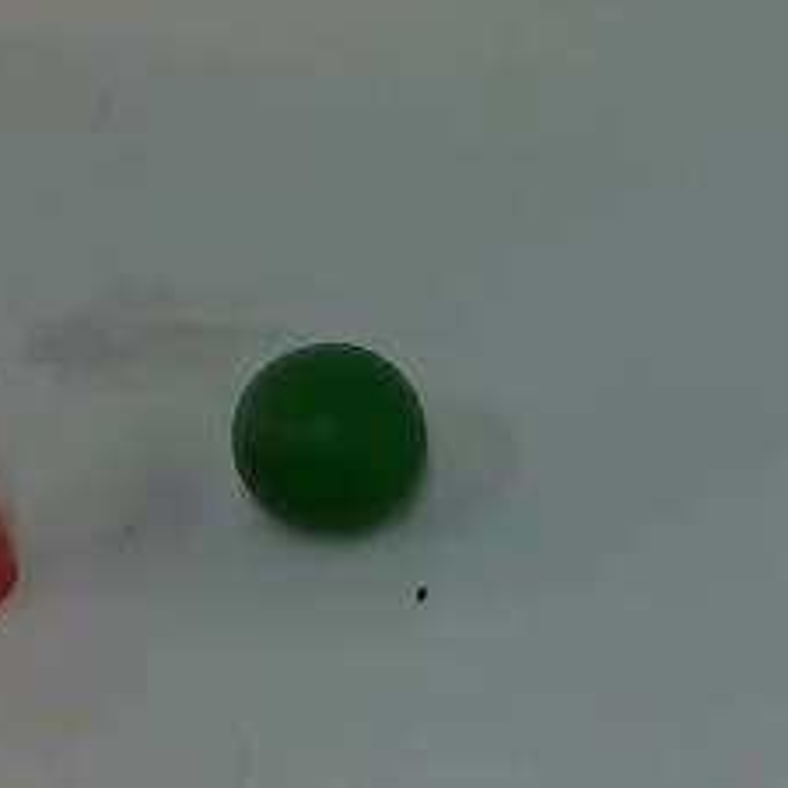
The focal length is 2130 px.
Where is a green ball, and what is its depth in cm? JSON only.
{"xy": [327, 425], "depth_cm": 47.4}
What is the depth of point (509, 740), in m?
0.46
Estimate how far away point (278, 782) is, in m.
0.45
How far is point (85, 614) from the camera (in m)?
0.48
